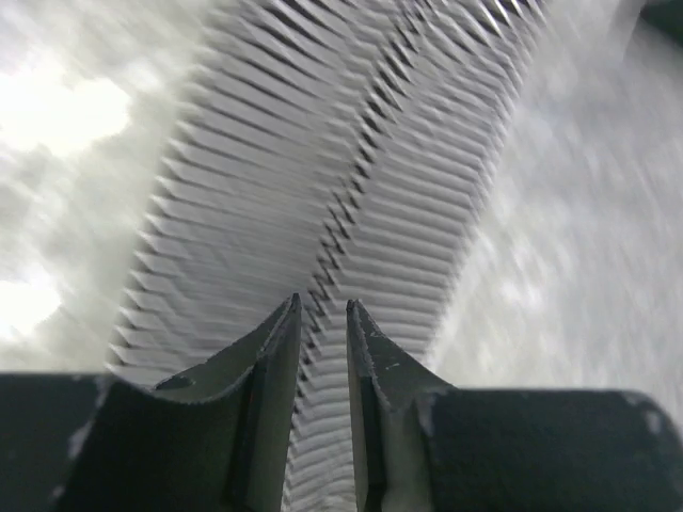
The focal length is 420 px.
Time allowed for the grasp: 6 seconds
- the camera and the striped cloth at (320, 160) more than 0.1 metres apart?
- yes
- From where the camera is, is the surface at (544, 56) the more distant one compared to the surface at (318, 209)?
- yes
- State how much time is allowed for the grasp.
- The grasp is allowed 6 seconds.
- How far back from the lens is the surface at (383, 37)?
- Somewhere near 0.249 metres.
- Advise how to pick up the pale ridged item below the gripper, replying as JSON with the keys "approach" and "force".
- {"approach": "close the fingers slowly around a raised fold or an edge", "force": "gentle"}
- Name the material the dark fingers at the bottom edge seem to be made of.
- Black plastic, it seems
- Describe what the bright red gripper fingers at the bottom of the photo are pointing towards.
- The gripper fingers are black, not bright red, and they point towards a grey ridged item.
